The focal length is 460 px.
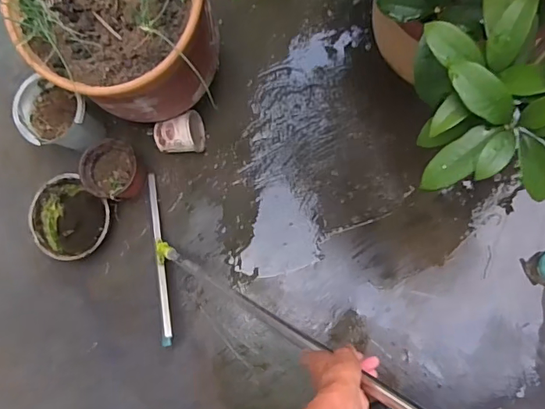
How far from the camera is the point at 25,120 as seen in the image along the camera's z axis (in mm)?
1278

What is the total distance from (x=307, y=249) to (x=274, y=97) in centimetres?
45.0

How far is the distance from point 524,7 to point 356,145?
3.139ft

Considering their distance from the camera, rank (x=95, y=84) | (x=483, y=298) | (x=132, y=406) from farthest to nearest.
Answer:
(x=132, y=406)
(x=483, y=298)
(x=95, y=84)

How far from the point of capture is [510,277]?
1.182 m

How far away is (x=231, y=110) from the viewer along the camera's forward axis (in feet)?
4.593

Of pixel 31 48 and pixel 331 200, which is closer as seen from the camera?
pixel 31 48

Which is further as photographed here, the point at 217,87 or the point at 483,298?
the point at 217,87

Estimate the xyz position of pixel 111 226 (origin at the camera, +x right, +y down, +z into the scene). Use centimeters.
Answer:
(-47.7, 7.1, 137.2)

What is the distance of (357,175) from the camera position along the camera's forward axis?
1.282 metres

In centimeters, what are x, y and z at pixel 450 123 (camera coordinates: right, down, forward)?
(13.6, -5.9, 36.5)

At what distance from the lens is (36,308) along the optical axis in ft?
4.350

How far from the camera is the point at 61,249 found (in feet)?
4.480

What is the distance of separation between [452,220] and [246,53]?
2.466 ft

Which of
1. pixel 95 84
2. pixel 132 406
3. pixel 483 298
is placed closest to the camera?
pixel 95 84

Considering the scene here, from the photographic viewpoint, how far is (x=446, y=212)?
4.071 ft

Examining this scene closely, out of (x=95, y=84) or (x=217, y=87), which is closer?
(x=95, y=84)

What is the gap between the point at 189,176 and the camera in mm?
1380

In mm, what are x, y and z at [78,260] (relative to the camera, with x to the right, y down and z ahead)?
(-561, 170, 1328)

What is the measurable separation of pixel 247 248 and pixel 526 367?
0.784 metres

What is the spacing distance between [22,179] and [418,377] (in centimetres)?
134.5

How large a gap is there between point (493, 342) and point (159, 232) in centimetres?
94.8

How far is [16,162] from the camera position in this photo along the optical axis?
1.500m
